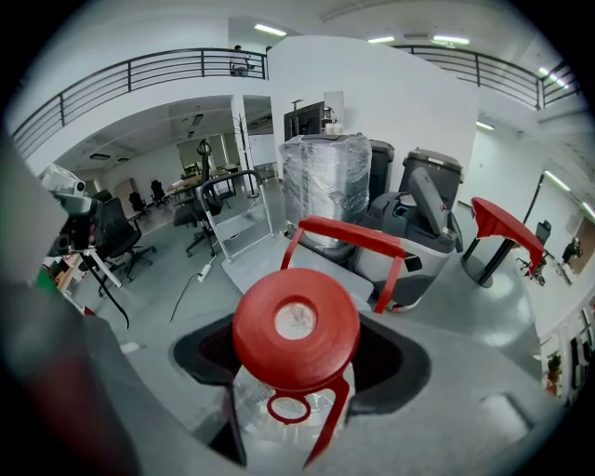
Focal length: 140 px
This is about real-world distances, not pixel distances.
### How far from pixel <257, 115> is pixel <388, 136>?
6.15 m

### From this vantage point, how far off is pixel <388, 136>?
1.52 m

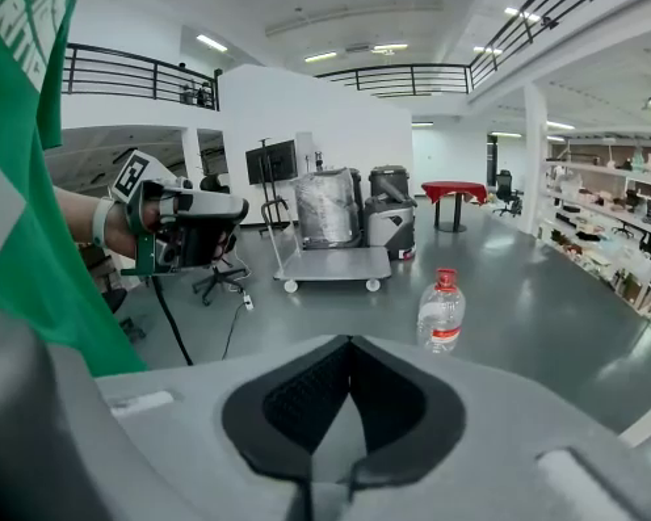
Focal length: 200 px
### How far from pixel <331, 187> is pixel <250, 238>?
2.44 m

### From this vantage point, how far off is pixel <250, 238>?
3.93 m

